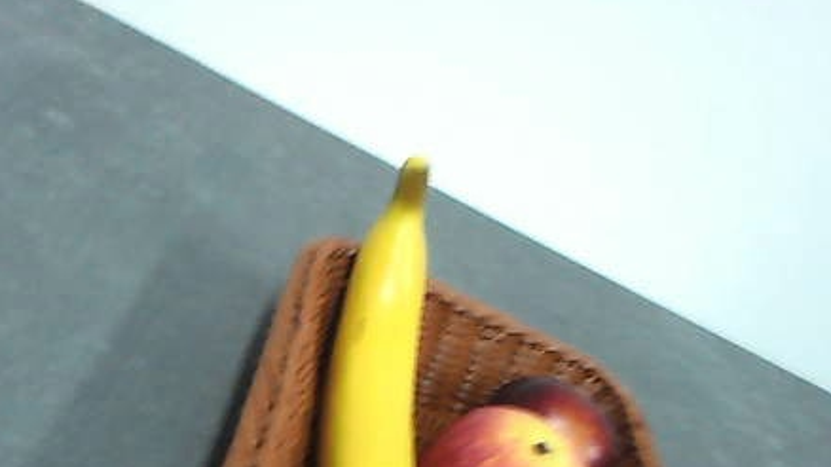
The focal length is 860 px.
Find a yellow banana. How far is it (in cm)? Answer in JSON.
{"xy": [367, 462], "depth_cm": 32.1}
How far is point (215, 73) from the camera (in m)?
0.706
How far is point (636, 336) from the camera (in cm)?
71.0
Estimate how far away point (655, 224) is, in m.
0.763
